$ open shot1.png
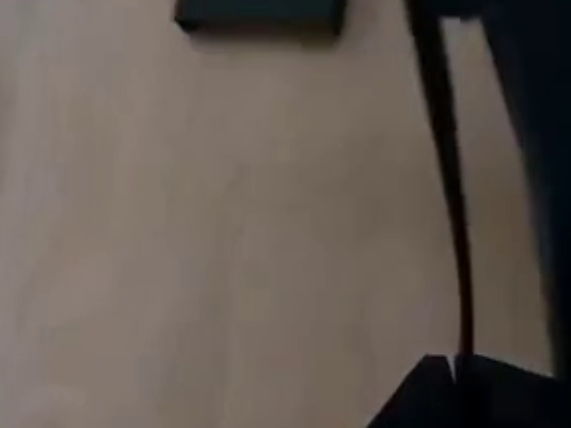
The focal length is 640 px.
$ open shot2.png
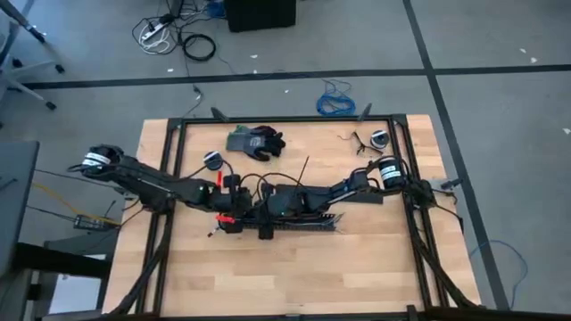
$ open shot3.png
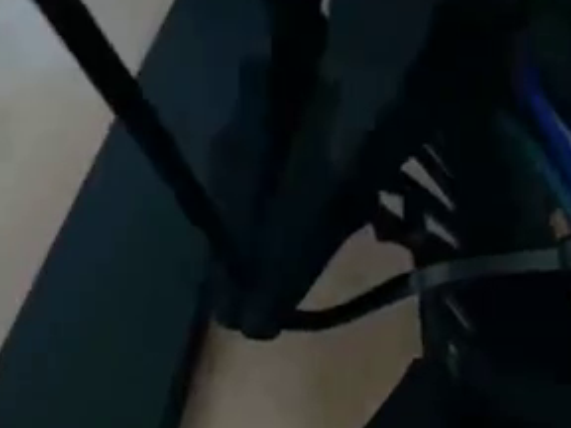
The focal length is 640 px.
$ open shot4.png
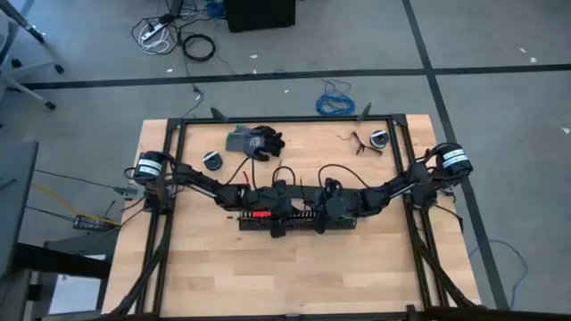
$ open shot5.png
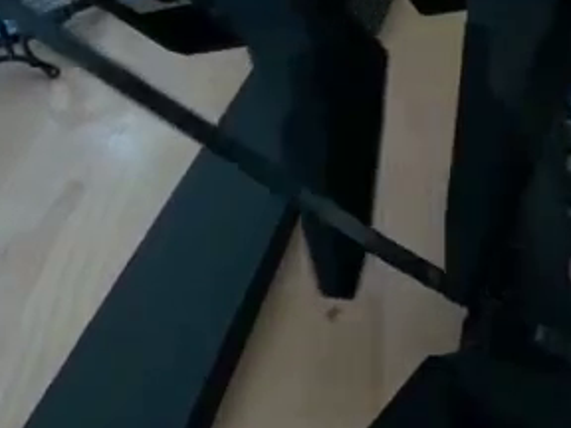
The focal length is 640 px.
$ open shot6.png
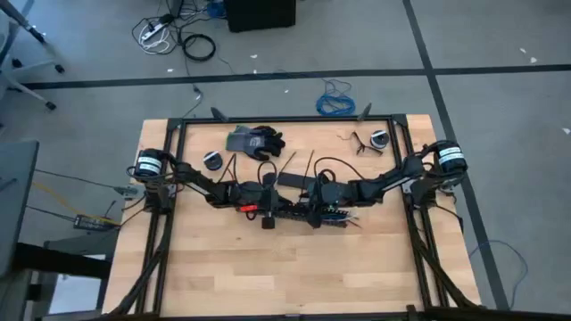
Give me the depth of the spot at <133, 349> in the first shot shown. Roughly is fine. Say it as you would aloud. Nineteen centimetres
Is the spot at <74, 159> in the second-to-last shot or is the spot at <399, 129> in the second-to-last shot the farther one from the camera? The spot at <74, 159> in the second-to-last shot
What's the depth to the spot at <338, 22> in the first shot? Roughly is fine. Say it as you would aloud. Nineteen centimetres
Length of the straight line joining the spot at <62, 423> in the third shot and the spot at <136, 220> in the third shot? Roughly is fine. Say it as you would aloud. Seven centimetres
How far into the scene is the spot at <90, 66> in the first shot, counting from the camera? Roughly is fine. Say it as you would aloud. Twenty-two centimetres
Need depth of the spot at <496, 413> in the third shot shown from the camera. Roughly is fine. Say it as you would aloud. Eight centimetres
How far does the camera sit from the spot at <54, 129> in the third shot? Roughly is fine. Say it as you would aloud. Twenty-six centimetres
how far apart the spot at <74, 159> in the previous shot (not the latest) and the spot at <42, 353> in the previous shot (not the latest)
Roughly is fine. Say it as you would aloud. Eleven centimetres
